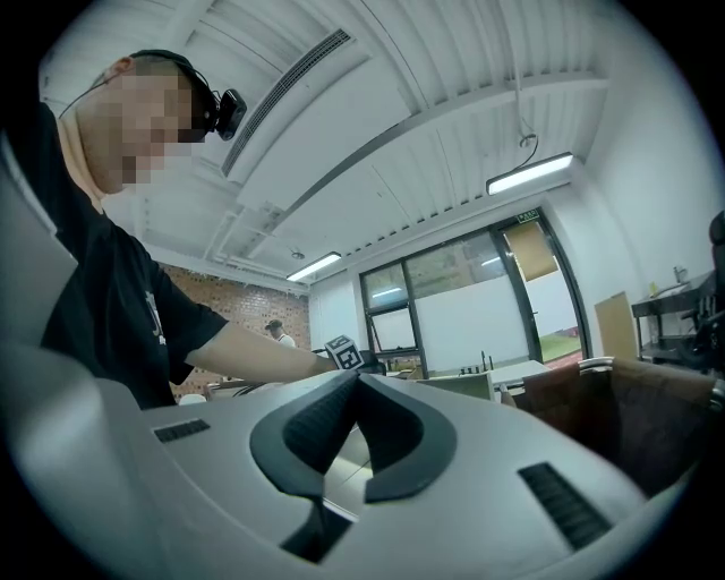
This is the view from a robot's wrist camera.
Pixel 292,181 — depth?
About 131.6 cm.

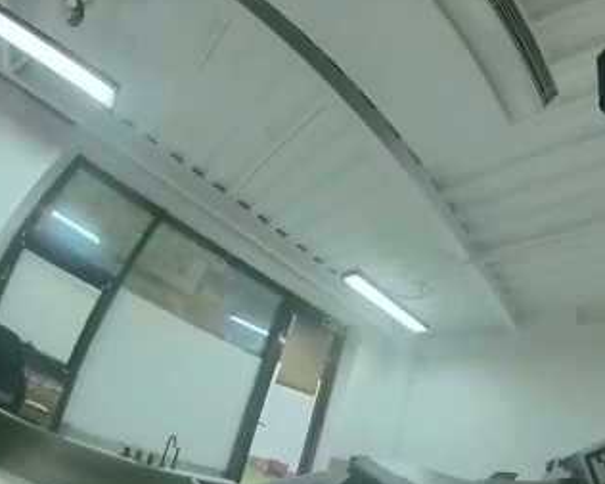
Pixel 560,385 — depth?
About 194.4 cm.

